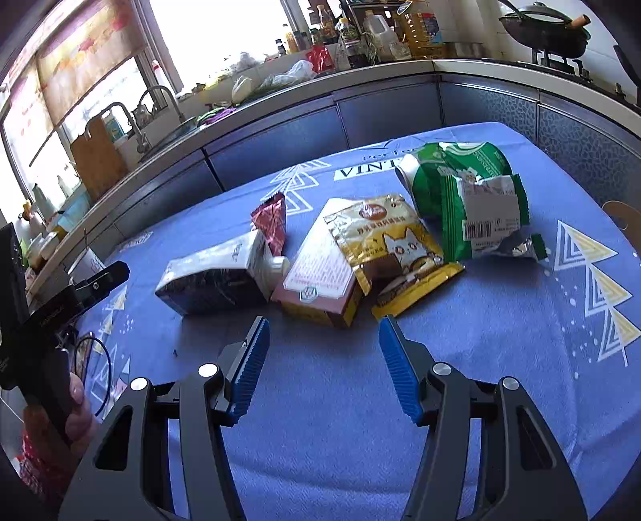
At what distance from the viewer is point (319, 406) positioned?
13.6 centimetres

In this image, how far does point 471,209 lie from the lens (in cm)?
14.9

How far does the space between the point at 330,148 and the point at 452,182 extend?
57.1 cm

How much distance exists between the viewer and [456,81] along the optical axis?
0.513 meters

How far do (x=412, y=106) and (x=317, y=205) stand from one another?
0.621 m

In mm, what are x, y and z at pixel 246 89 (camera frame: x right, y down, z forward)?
(-314, -713, 799)

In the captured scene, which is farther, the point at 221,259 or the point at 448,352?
the point at 221,259

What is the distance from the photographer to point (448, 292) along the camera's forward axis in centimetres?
15.8

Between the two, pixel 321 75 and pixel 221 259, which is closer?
pixel 221 259

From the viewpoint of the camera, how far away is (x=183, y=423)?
4.9 cm

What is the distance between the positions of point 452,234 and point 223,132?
0.606 m

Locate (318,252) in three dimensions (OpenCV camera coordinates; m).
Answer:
(-0.003, -0.008, 0.192)

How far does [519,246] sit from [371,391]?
0.150 metres

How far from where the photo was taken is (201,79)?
0.817m

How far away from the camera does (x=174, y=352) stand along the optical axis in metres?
0.201

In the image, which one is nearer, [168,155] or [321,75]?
[168,155]

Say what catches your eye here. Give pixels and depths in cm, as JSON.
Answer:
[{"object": "yellow cat-print pouch", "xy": [395, 248], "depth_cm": 17.4}, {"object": "blue tablecloth", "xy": [501, 340], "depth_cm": 12.1}, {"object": "small red wrapper", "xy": [273, 224], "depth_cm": 25.5}, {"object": "green bag", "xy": [473, 200], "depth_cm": 14.8}]

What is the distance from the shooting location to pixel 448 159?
0.619ft
